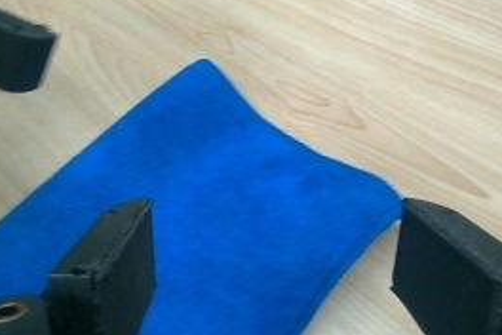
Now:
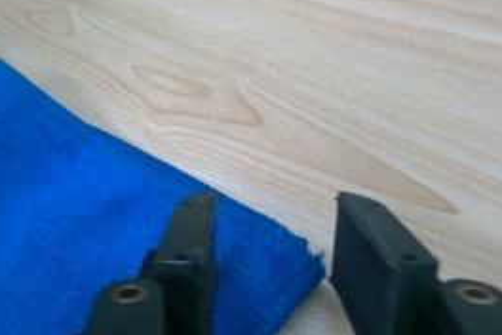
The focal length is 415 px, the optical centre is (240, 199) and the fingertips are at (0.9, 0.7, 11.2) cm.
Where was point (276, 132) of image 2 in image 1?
[373, 135]
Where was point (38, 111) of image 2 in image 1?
[229, 95]
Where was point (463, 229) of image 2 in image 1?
[491, 207]
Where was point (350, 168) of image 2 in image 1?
[421, 163]
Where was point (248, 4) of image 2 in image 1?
[356, 51]
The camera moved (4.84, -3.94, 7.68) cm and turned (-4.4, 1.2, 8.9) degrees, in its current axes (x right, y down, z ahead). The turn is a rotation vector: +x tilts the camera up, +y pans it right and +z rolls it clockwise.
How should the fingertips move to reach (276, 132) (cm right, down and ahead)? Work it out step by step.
Same point in image 1: (373, 135)
Lens distortion: small
Corrected for the turn = (373, 135) rotated by (4.4, -1.2, -8.9) degrees = (352, 83)
Shift in x = 352 - 276 = 76 px
Pixels from centre = 352 - 240 = 112 px
Depth = (focal length * move right - pixels from centre * move ahead) / shift = (415 * 4.84 - 112 * 7.68) / 76 = (2008.6 - 860.16) / 76 = 1148.44 / 76 = 15.1 cm
Right of the camera = (x - centre x) * depth / focal length = (276 - 240) * 15.1 / 415 = 1.3 cm
Down from the camera = (y - centre y) * depth / focal length = (132 - 199) * 15.1 / 415 = -2.4 cm
Offset = (right, down, depth) - fingertips = (1.3, -2.4, 15.1) - (0.9, 0.7, 11.2) = (0.4, -3.1, 3.9) cm
Is that point where the fingertips would close? no
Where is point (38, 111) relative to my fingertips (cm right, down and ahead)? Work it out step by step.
Same point in image 1: (229, 95)
Lens distortion: small
Corrected for the turn = (229, 95) rotated by (4.4, -1.2, -8.9) degrees = (201, 64)
Shift in x = 201 - 38 = 163 px
Pixels from centre = 201 - 240 = -39 px
Depth = (focal length * move right - pixels from centre * move ahead) / shift = (415 * 4.84 - (-39) * 7.68) / 163 = (2008.6 - (-299.52)) / 163 = 2308.12 / 163 = 14.2 cm
Right of the camera = (x - centre x) * depth / focal length = (38 - 240) * 14.2 / 415 = -6.9 cm
Down from the camera = (y - centre y) * depth / focal length = (111 - 199) * 14.2 / 415 = -3.0 cm
Offset = (right, down, depth) - fingertips = (-6.9, -3.0, 14.2) - (0.9, 0.7, 11.2) = (-7.8, -3.7, 3.0) cm
Is that point where the fingertips would close? no
